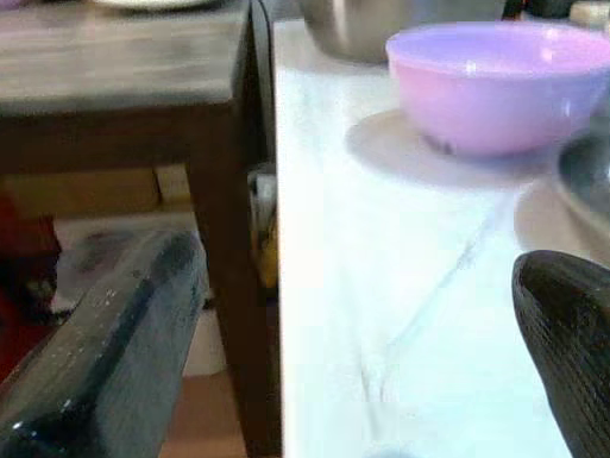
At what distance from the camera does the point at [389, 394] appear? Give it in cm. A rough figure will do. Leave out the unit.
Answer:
16
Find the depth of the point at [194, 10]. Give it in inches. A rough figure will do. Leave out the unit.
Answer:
31
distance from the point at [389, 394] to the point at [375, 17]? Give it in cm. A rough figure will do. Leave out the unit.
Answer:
41
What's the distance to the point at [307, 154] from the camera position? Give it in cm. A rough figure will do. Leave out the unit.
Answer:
33
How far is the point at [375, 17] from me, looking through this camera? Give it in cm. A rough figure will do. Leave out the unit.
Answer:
48
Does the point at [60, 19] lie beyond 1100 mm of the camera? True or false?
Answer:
False.
